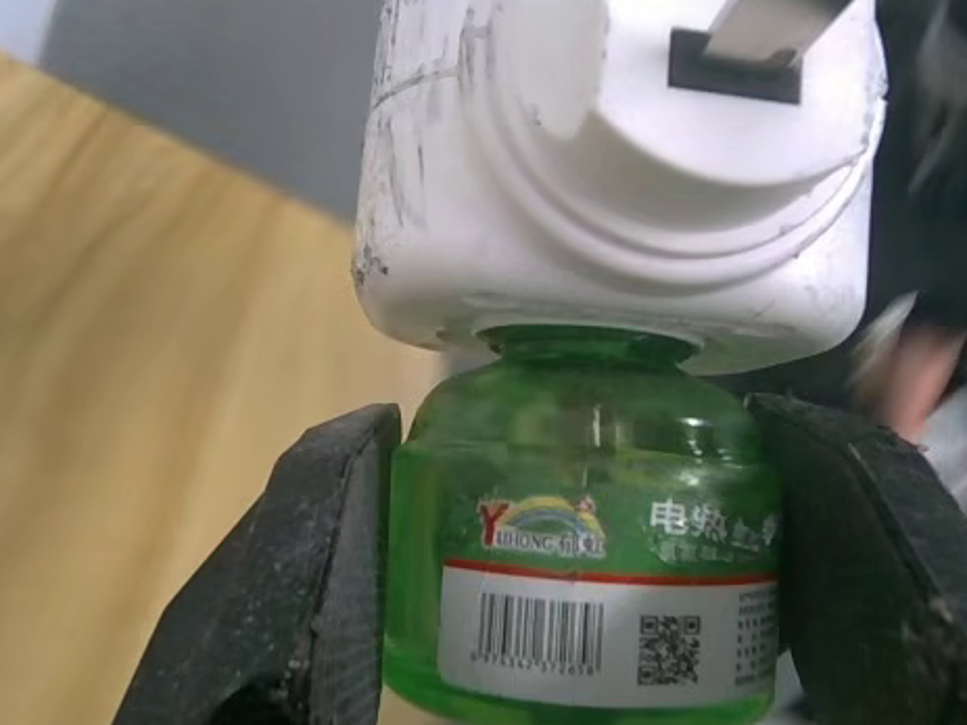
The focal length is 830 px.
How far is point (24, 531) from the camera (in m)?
0.248
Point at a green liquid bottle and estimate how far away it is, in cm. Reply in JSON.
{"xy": [583, 556], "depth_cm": 7.6}
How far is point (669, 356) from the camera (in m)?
0.090
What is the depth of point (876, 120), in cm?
7.5
